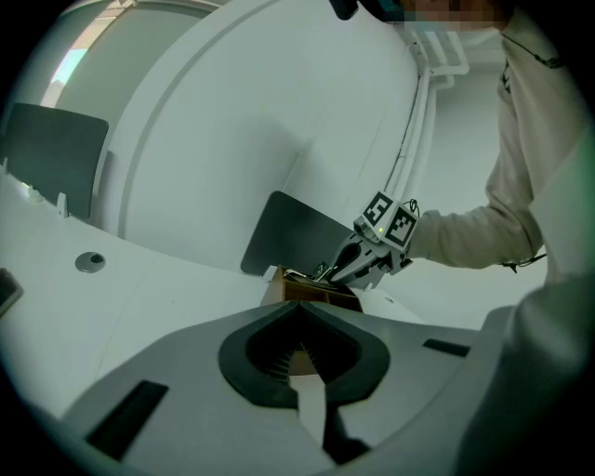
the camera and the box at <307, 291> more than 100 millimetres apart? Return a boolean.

True

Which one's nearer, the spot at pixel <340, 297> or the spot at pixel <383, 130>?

The spot at pixel <340, 297>

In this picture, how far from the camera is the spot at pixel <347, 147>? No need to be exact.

Roughly 507 millimetres

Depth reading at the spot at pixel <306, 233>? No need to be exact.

Roughly 409 millimetres

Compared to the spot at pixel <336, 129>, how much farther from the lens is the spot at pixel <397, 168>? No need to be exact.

Roughly 210 millimetres

